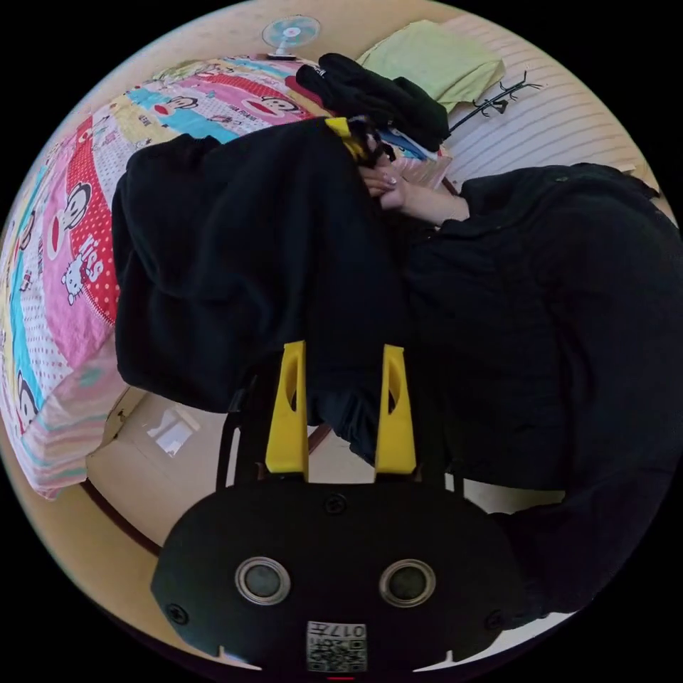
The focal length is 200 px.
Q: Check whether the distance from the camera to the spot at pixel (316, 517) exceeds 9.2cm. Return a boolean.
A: false
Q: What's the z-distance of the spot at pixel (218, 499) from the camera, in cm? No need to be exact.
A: approximately 4cm
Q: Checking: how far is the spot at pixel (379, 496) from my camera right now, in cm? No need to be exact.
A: approximately 5cm
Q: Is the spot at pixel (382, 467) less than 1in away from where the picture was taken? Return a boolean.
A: false
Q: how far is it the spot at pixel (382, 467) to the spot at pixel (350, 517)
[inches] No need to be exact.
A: approximately 1in
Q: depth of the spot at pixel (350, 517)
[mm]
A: approximately 42mm
